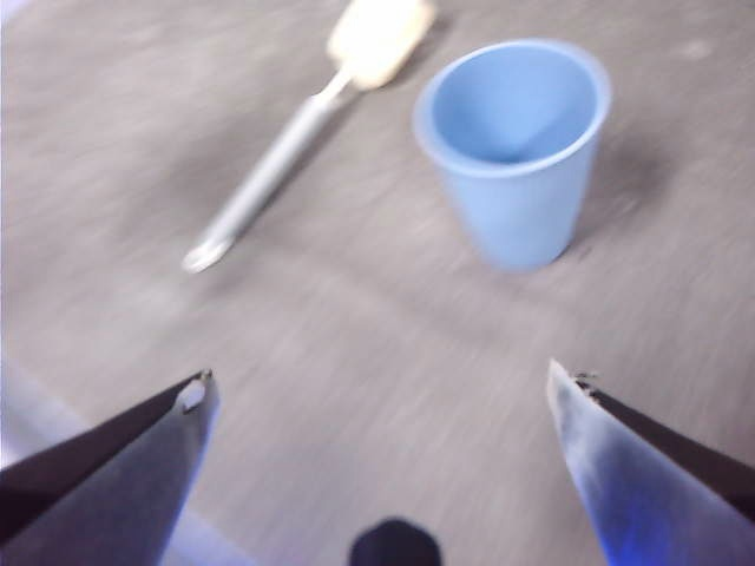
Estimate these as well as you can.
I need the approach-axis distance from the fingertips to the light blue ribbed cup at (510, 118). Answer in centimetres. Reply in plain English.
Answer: I'd say 17.7 centimeters.
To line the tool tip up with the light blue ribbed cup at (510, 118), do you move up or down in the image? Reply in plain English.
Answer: Go up to aim at the light blue ribbed cup at (510, 118).
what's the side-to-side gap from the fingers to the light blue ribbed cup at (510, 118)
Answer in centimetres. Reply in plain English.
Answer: 6.5 centimeters to the right.
